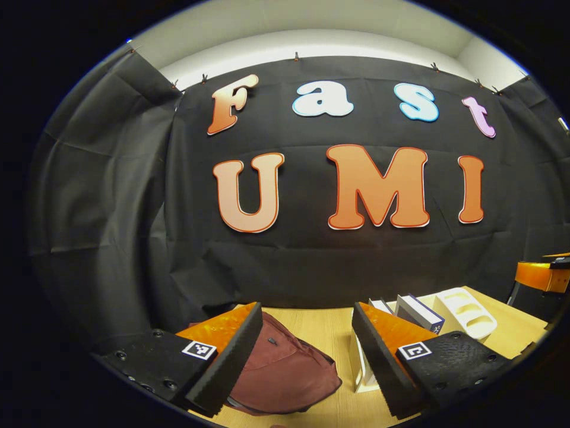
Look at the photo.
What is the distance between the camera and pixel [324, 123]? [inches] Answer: 24.3
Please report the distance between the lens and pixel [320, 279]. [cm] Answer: 68.3
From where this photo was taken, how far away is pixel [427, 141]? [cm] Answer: 50.6
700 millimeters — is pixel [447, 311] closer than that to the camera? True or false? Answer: true
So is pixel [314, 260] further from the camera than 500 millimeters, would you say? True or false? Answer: true
